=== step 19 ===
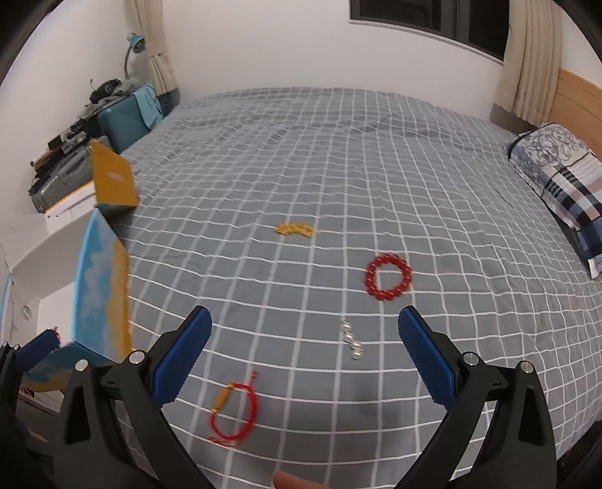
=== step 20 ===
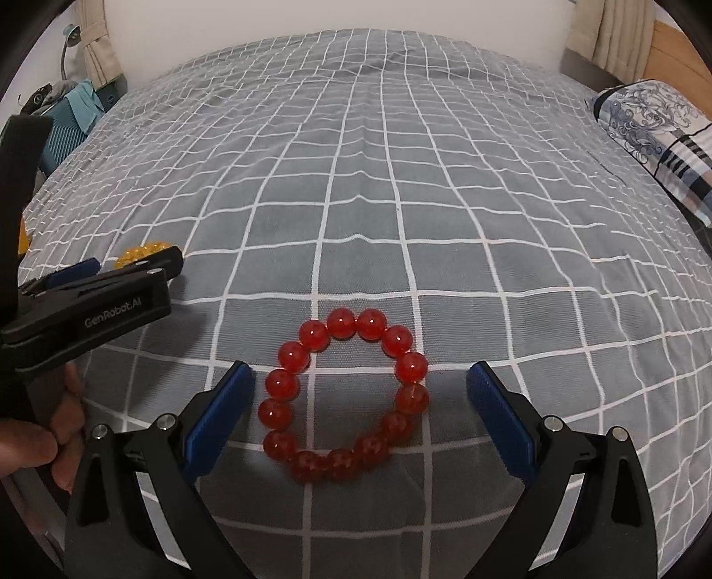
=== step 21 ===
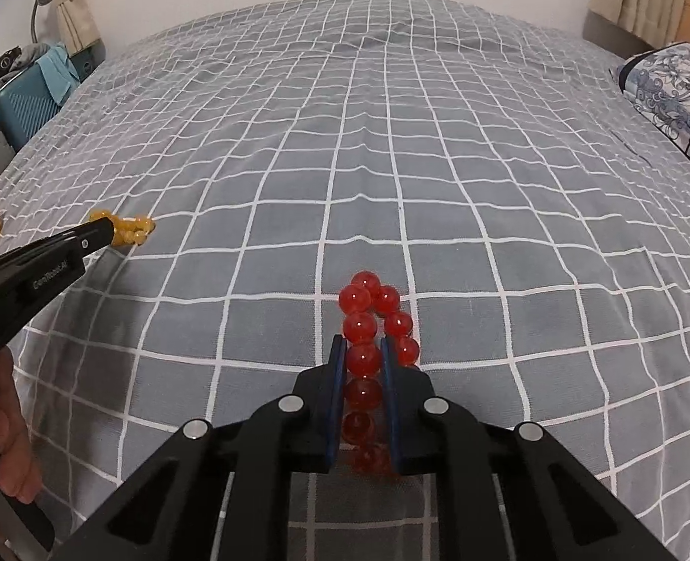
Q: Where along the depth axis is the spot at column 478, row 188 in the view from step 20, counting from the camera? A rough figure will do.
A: 20 cm.
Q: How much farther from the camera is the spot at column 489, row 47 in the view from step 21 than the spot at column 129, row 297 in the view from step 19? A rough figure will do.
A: 17 cm.
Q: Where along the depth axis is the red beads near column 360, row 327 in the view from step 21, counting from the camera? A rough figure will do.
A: 12 cm.
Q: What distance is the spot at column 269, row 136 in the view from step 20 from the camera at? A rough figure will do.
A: 25 cm.
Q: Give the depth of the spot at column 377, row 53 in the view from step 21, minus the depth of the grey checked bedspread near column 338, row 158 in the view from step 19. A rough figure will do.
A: -14 cm.
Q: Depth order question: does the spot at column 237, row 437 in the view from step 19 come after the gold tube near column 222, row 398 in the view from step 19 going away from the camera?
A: No.
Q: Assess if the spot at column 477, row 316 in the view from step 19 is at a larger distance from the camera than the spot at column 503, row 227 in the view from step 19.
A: No.
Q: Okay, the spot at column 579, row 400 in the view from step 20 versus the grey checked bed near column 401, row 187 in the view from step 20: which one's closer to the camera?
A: The spot at column 579, row 400 in the view from step 20.
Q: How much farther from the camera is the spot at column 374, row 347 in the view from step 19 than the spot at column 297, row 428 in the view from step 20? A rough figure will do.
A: 15 cm.
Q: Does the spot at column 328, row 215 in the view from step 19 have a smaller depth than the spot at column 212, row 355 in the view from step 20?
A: No.
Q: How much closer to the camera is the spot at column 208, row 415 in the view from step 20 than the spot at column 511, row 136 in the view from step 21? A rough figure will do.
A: 19 cm.
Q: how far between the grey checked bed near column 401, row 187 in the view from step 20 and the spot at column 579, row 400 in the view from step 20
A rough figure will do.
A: 18 cm.
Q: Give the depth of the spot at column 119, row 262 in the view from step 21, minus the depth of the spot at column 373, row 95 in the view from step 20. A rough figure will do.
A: -17 cm.
